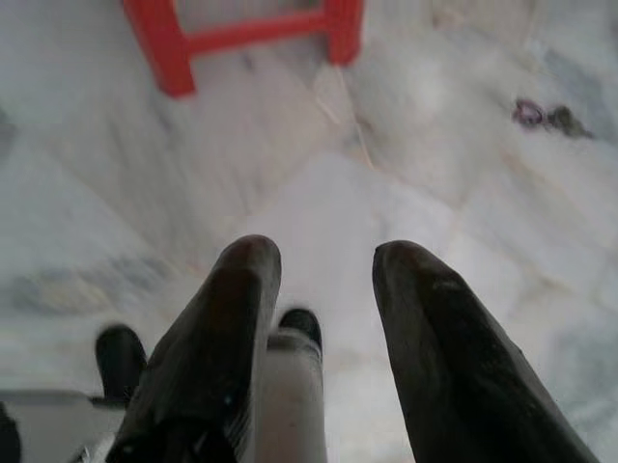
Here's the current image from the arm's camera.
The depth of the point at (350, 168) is 25.8 in.
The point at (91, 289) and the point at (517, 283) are 27.9 in apart.
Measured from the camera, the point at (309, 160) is 25.7 in away.
